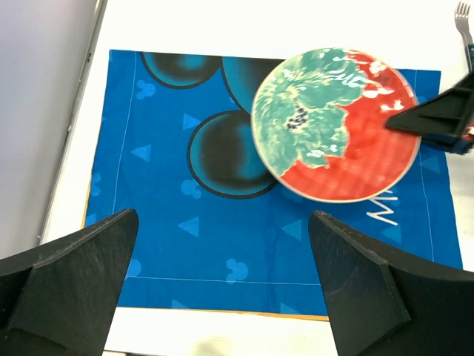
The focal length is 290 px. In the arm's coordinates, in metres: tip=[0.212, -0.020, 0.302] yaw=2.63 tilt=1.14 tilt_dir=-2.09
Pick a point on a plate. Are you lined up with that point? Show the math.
Plate: at (326, 125)
Spot straight below the gripper: (224, 244)
Gap right in the image ≈ 0.136 m
Gap up in the image ≈ 0.156 m
Image right, in the arm's axes = (cos(yaw), sin(yaw)) = (cos(2.63), sin(2.63)) = (-0.872, 0.490)
Image up, in the arm's axes = (-sin(yaw), cos(yaw)) = (-0.490, -0.872)
Move = gap right × image right + gap up × image up = 0.136 × (-0.872, 0.490) + 0.156 × (-0.490, -0.872) = (-0.195, -0.069) m
New position = tip + move = (0.212, -0.020) + (-0.195, -0.069) = (0.017, -0.089) m
Length of the move = √((-0.195)² + (-0.069)²) = 0.207 m
Lined up (within 0.02 m)? 0.207 ≥ 0.02, so no
